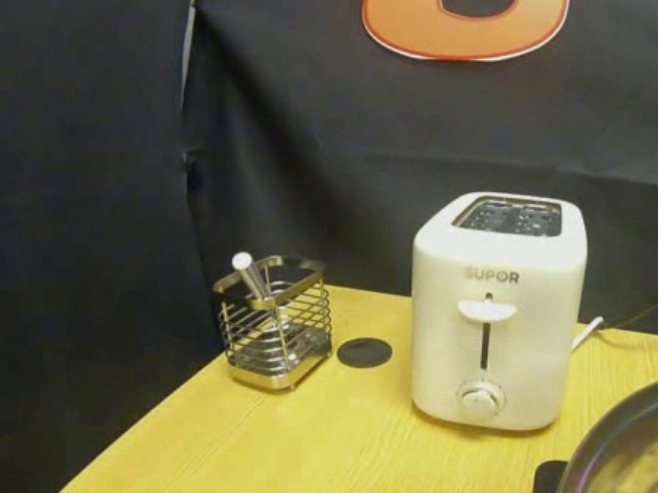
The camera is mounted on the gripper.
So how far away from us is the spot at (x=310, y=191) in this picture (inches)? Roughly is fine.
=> About 27 inches
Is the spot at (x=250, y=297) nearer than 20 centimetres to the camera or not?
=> No
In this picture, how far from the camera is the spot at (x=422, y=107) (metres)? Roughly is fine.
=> About 0.59 metres
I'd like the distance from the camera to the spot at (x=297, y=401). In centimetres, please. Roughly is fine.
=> About 38 centimetres
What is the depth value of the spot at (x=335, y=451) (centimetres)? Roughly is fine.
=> About 31 centimetres
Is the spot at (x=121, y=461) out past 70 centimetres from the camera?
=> No
